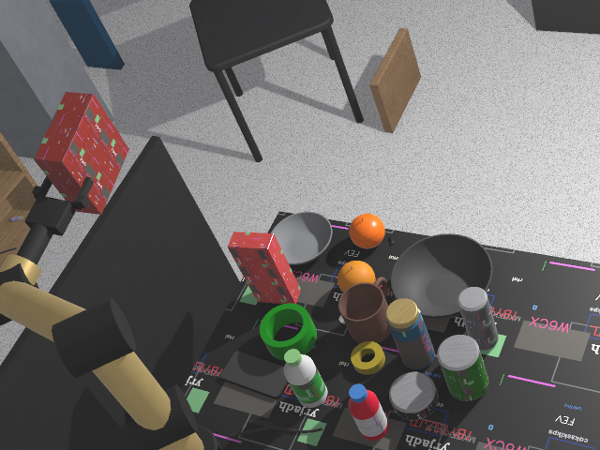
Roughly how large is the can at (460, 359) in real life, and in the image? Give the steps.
Actual span ≈ 12.6 cm
Endpoints: (452, 335), (474, 399)
Span in pixels = sqrt((474 - 452)^2 + (399 - 335)^2) = 68 px
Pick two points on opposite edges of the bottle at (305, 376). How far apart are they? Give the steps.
Actual span ≈ 5.6 cm
Endpoints: (289, 384), (317, 371)
Span in pixels = sqrt((317 - 289)^2 + (384 - 371)^2) = 31 px
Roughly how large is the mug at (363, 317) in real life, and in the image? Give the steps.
Actual span ≈ 11.0 cm
Endpoints: (362, 283), (365, 340)
Span in pixels = sqrt((365 - 362)^2 + (340 - 283)^2) = 57 px
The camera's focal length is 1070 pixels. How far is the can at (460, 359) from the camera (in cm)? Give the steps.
Distance = focal length * actual span / span in pixels = 1070 * 12.6 / 68 = 198.3 cm
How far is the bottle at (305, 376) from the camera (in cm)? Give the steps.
Distance = focal length * actual span / span in pixels = 1070 * 5.6 / 31 = 193.3 cm
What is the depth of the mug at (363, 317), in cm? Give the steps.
Distance = focal length * actual span / span in pixels = 1070 * 11.0 / 57 = 206.5 cm
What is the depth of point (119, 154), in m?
2.21
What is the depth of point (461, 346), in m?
1.85
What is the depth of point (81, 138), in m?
2.06
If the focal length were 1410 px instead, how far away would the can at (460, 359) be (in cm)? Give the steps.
Distance = focal length * actual span / span in pixels = 1410 * 12.6 / 68 = 261.3 cm
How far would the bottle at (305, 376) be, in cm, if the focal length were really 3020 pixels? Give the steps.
Distance = focal length * actual span / span in pixels = 3020 * 5.6 / 31 = 545.5 cm
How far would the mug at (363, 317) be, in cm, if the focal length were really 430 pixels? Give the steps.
Distance = focal length * actual span / span in pixels = 430 * 11.0 / 57 = 83.0 cm
